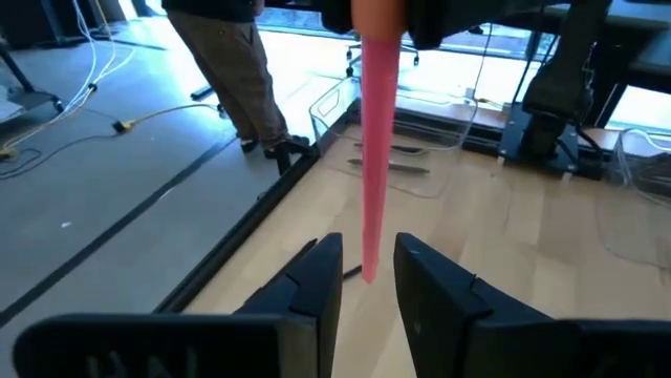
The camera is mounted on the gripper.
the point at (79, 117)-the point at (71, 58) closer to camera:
The point at (79, 117).
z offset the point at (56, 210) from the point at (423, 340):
183.6 cm.
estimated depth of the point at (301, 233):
51.3 cm.
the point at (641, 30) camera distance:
73.4 cm.
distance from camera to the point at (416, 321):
8.2 cm.
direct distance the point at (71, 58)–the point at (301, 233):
465.9 cm.
